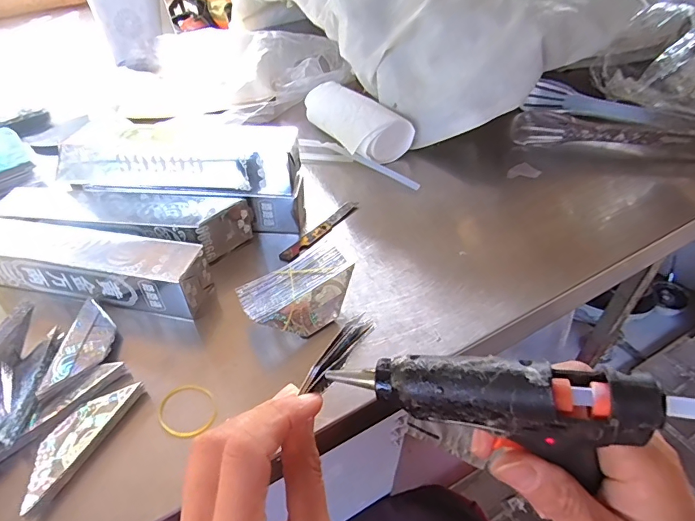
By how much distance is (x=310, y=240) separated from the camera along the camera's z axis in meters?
0.395

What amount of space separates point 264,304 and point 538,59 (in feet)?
1.252

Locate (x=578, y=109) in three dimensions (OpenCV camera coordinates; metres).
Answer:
(0.272, -0.180, 0.553)

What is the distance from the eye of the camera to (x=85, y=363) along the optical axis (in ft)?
0.928

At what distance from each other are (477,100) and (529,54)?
63mm

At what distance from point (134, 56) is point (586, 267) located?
2.382 feet

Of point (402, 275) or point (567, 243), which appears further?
point (567, 243)

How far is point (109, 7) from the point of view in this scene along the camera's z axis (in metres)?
0.598

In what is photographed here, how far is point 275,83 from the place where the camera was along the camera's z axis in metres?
0.591

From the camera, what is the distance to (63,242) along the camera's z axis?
328 millimetres

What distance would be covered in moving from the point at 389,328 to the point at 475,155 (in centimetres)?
30.6

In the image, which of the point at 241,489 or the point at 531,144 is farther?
the point at 531,144

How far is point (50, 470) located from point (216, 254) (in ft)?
0.638

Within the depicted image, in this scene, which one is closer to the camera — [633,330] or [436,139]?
[436,139]

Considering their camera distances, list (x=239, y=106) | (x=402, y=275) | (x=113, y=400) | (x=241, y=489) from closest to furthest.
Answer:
1. (x=241, y=489)
2. (x=113, y=400)
3. (x=402, y=275)
4. (x=239, y=106)

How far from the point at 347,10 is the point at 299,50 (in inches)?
6.84

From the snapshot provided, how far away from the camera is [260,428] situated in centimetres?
17.4

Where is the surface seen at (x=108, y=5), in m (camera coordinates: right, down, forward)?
(-0.344, -0.367, 0.597)

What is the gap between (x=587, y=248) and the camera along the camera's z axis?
650 millimetres

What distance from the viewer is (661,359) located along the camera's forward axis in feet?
4.280

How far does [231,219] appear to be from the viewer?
0.371 m

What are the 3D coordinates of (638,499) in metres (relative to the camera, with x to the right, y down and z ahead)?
(0.117, 0.098, 0.192)

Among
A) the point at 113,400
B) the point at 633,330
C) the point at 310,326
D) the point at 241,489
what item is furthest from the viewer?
the point at 633,330
